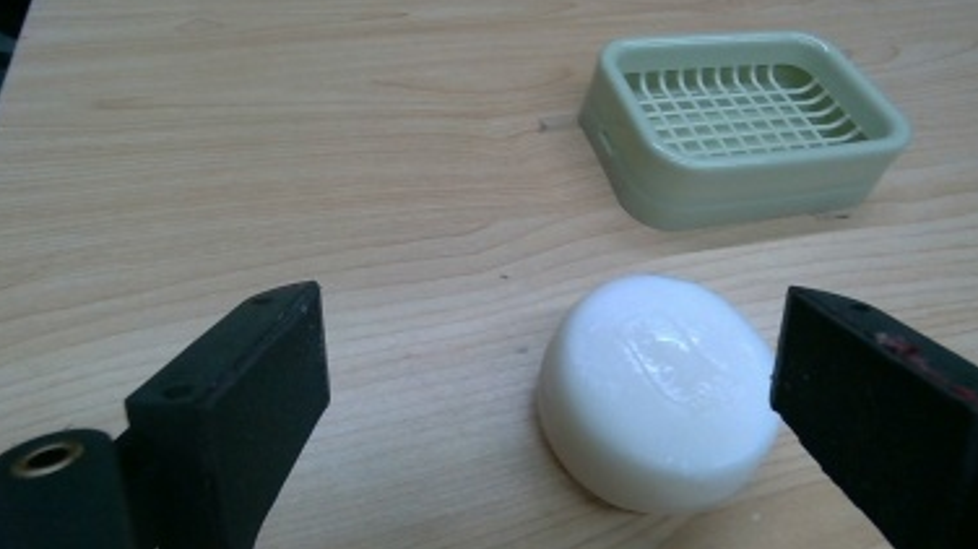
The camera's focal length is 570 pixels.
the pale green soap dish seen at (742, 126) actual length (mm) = 131
